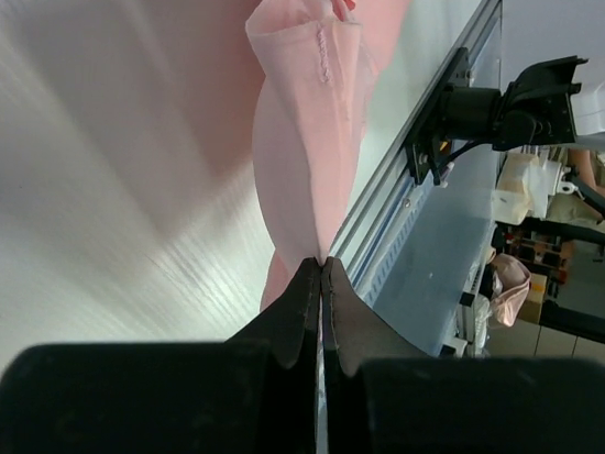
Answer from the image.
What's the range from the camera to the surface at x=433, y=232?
24.0 inches
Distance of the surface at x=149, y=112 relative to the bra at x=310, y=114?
4.0 inches
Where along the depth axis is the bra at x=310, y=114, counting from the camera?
4.7 inches
